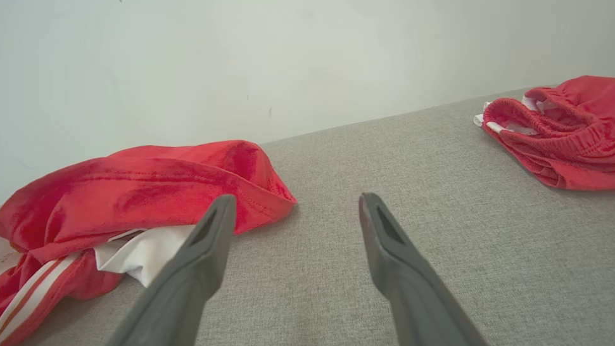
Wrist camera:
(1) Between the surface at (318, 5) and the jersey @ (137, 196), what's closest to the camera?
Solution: jersey @ (137, 196)
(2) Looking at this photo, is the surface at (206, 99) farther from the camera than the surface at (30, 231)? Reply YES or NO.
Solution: YES
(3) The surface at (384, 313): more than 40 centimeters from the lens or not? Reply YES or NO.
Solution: NO
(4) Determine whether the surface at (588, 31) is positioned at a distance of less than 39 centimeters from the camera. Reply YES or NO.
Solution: NO
